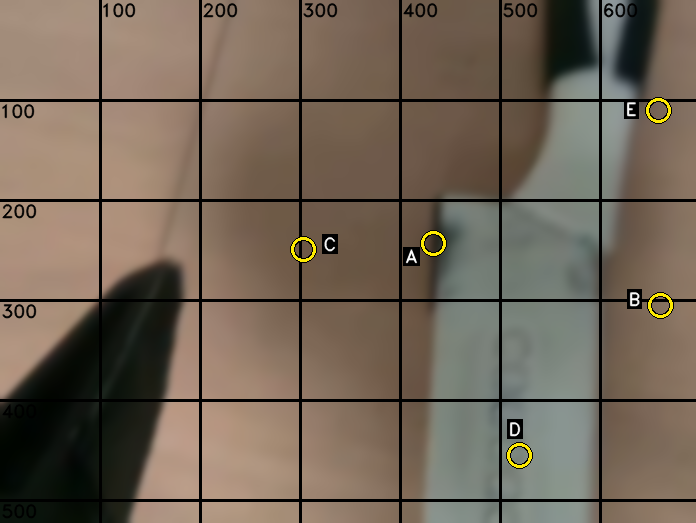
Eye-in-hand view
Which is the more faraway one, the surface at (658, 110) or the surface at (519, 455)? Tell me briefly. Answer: It would be the surface at (658, 110).
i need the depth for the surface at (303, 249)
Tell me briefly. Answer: Its depth is about 20 centimetres.
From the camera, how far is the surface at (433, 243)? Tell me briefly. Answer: It's 20 centimetres away.
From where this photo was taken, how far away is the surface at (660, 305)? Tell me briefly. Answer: Estimated at 19 centimetres.
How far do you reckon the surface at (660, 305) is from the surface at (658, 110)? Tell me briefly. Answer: About 6 centimetres, straight-line.
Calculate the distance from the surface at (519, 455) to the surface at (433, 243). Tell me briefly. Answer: Roughly 6 centimetres in a straight line.
